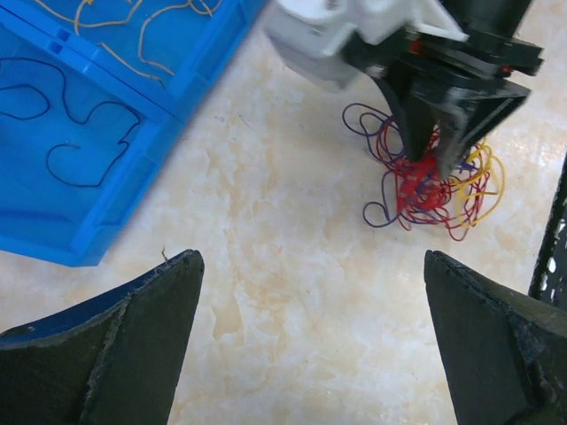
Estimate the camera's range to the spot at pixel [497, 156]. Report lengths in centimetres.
About 32.3 centimetres.

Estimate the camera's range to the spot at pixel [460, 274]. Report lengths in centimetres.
About 11.2 centimetres.

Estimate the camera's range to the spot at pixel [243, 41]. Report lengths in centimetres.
About 38.0 centimetres.

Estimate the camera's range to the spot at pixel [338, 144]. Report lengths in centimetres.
About 35.2 centimetres.

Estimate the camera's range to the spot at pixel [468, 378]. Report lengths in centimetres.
About 10.3 centimetres.

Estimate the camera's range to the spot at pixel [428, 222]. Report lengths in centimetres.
About 32.8 centimetres.

